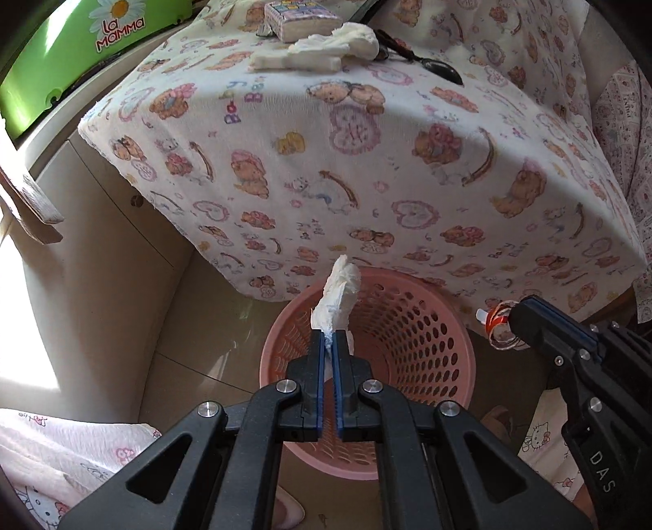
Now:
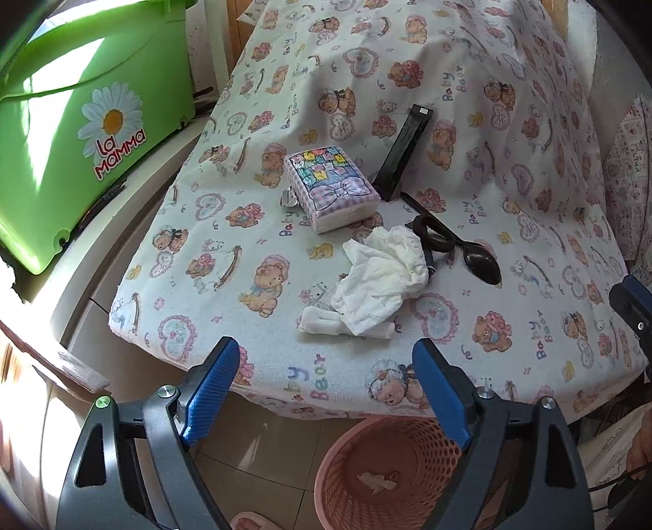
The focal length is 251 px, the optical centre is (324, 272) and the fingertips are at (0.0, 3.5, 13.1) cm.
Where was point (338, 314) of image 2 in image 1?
[286, 50]
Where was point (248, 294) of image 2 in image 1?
[211, 66]
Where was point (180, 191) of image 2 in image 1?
[170, 42]
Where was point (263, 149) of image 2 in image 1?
[249, 6]
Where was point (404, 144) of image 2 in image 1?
[372, 2]
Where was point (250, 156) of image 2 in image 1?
[237, 12]
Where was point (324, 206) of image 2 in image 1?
[291, 17]
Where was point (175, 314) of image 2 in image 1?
[141, 89]
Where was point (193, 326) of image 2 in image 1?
[154, 88]
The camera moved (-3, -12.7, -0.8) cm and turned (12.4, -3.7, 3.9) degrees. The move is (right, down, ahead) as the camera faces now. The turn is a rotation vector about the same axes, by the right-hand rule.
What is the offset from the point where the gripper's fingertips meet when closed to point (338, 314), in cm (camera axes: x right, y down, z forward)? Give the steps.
In image 1: (286, 50)
Lens distortion: too large to triangulate
Depth by eye ≈ 14.3 cm
Right of the camera = (x - centre x) × depth / focal length = (338 - 324) × 14.3 / 251 = 0.8 cm
Down from the camera = (y - centre y) × depth / focal length = (314 - 272) × 14.3 / 251 = 2.4 cm
Offset = (right, down, depth) - fingertips = (0.8, 2.4, 14.3) - (0.0, 3.5, 13.1) = (0.8, -1.1, 1.2) cm
Between the fingers? maybe
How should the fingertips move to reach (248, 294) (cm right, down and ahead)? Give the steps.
In image 1: (211, 66)
Lens distortion: too large to triangulate
Depth by eye ≈ 16.1 cm
Right of the camera ≈ -5.0 cm
Down from the camera ≈ 1.5 cm
Offset = (right, down, depth) - fingertips = (-5.0, 1.5, 16.1) - (0.0, 3.5, 13.1) = (-5.0, -2.0, 3.0) cm
Between the fingers? no
